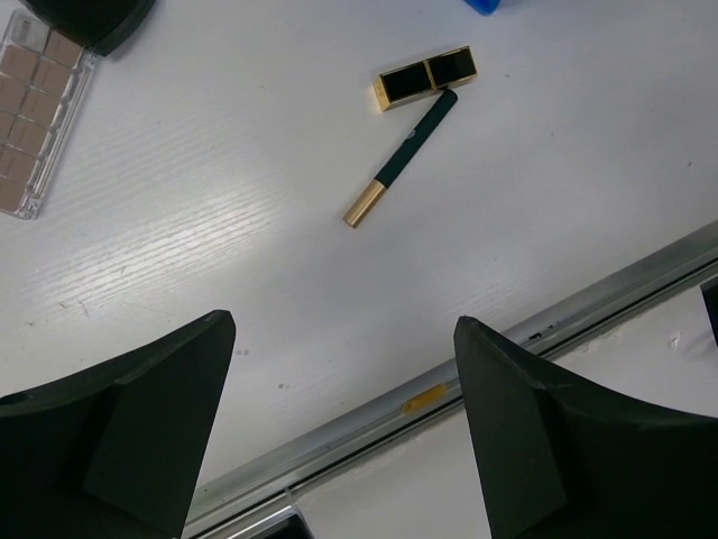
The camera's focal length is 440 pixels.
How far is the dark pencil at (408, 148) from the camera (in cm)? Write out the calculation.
Actual size ≈ 13.2 cm
Opposite edges: (348, 224), (453, 92)
Size in the image = √((453 - 348)² + (224 - 92)²) = 169 px
Distance = focal length × actual size / size in the image = 440 × 13.2 / 169 = 34.4 cm
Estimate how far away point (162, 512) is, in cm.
10.0
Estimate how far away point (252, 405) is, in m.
0.343
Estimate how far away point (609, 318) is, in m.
0.394
